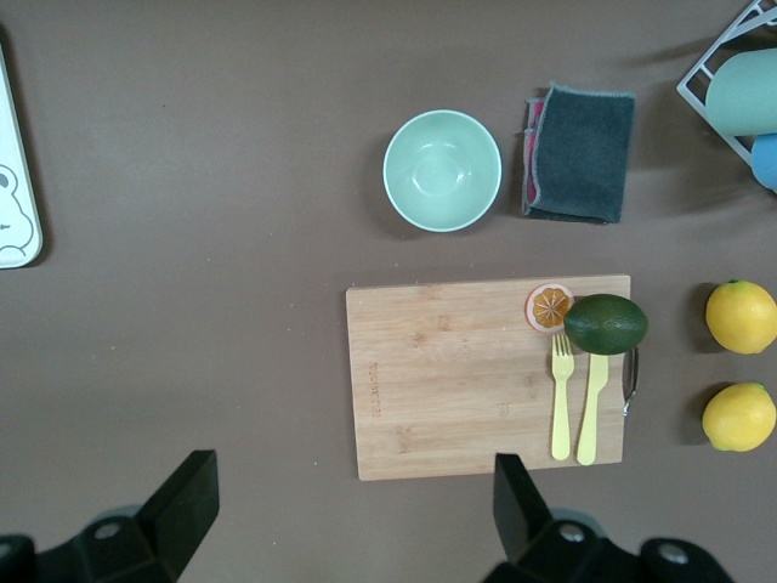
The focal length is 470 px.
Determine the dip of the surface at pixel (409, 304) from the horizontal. 1°
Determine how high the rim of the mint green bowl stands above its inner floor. 1.5 inches
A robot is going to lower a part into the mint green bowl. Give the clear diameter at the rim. 4.3 inches
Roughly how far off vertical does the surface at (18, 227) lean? 88°
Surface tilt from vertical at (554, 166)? 73°
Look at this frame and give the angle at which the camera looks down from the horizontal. 80°
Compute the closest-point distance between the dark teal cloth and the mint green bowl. 1.2 inches
